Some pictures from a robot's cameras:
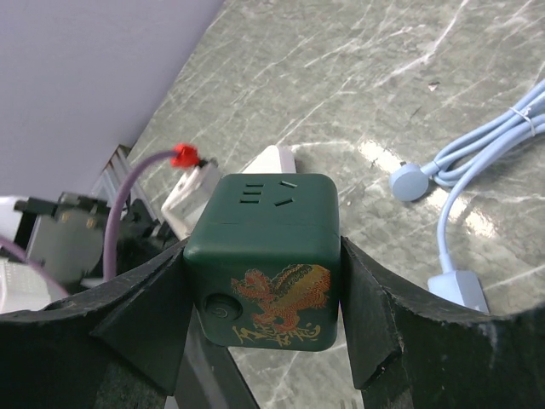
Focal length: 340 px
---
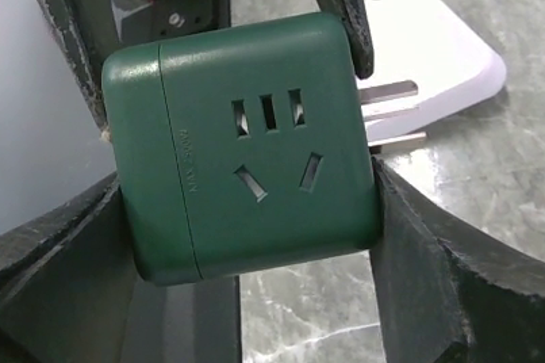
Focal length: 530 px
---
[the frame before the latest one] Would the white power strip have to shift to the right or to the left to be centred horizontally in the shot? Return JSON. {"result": "right"}
